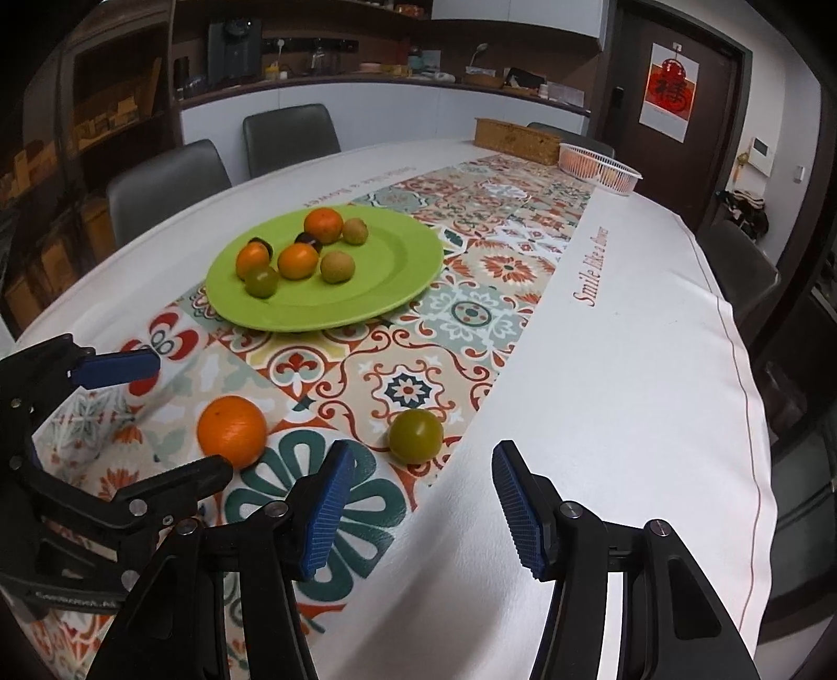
Estimate the distance from the camera to the green plate.
293 mm

Give me the direct distance from the loose green fruit at (415, 434) to the woven box at (518, 136).
950 mm

Measure the width of the loose green fruit from the image.
31 mm

Please tell me whether the loose green fruit or the woven box is farther from the camera.
the woven box

Along the viewing direction, how far away is the loose orange?
133 mm

